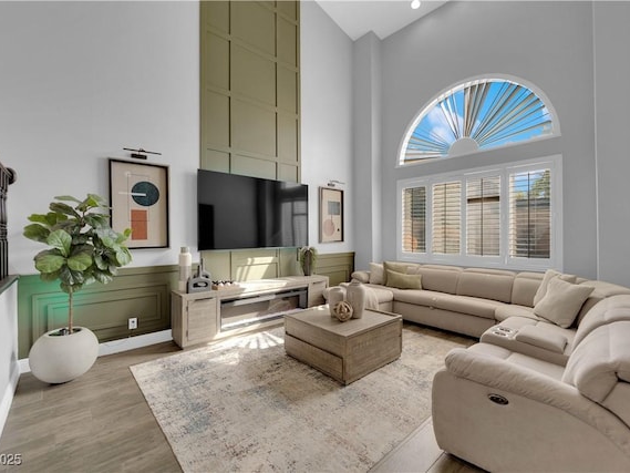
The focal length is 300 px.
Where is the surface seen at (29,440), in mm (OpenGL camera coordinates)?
(-1783, -1272, -1862)

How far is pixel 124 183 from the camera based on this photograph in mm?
3278

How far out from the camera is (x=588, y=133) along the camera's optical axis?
11.8 feet

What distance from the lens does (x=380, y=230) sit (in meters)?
5.69

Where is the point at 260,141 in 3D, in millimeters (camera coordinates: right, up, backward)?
(-807, 1418, -4461)

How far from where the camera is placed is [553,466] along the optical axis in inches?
53.2

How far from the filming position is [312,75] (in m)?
5.14

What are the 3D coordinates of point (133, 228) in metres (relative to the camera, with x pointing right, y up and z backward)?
(-2.03, 0.09, -3.34)

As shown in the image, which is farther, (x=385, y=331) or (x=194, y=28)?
(x=194, y=28)

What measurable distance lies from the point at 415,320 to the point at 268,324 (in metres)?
2.03

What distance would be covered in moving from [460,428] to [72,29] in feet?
15.4

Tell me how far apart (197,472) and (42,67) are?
372 centimetres

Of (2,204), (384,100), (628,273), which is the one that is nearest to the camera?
(2,204)

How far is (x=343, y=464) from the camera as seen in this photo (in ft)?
5.48

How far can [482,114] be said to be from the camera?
15.0 ft

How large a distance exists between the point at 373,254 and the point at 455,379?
3915mm

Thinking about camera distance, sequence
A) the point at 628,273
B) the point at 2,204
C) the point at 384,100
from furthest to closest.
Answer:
the point at 384,100, the point at 628,273, the point at 2,204

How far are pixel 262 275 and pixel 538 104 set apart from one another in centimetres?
450

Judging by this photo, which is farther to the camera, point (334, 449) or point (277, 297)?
point (277, 297)

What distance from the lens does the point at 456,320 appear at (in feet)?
12.2

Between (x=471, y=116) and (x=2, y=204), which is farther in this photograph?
(x=471, y=116)

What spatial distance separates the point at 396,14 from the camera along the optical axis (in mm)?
5168

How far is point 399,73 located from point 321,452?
5.78 metres
